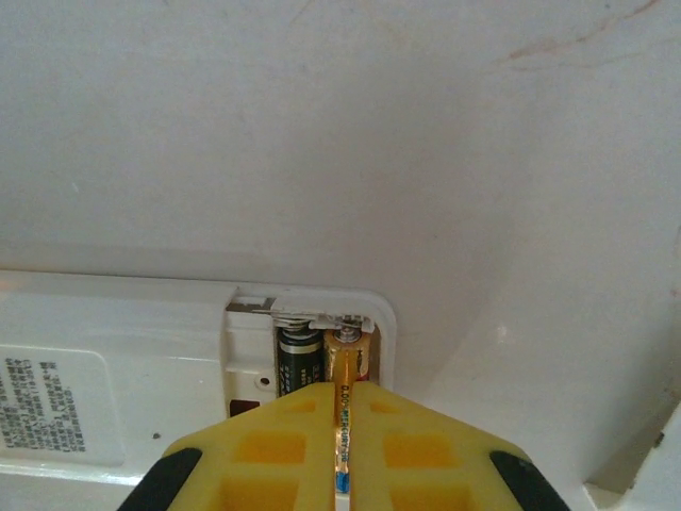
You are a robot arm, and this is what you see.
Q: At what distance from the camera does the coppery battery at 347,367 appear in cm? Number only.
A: 8.8
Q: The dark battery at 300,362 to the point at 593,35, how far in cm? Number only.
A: 8.2
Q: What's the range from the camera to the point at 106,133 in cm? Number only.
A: 8.9
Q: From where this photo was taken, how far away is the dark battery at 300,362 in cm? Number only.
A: 8.8
